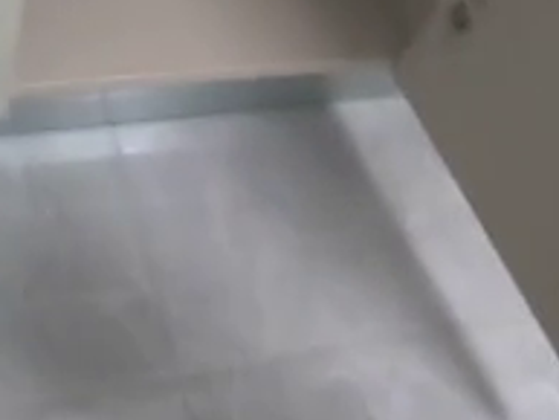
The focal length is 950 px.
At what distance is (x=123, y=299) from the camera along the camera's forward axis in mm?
862

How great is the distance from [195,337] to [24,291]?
162 mm

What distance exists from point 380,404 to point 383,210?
0.213m

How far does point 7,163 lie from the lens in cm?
87.3

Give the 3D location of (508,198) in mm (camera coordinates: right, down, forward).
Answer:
(198, -8, 857)

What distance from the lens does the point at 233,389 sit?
2.835 ft

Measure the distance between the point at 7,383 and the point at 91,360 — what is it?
0.255 feet

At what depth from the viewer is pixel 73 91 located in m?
0.786

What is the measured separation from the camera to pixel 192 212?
36.55 inches

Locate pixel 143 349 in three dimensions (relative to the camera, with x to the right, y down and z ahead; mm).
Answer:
(-126, 127, 849)

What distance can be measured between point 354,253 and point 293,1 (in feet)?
0.828

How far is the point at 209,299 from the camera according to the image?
0.895 meters

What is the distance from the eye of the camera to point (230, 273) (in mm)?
915

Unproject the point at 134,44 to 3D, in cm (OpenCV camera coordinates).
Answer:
(-12.7, -14.0, 83.1)

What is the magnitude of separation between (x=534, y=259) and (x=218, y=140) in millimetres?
332

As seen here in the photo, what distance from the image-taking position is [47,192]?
878mm

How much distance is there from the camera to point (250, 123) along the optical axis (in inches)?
39.41
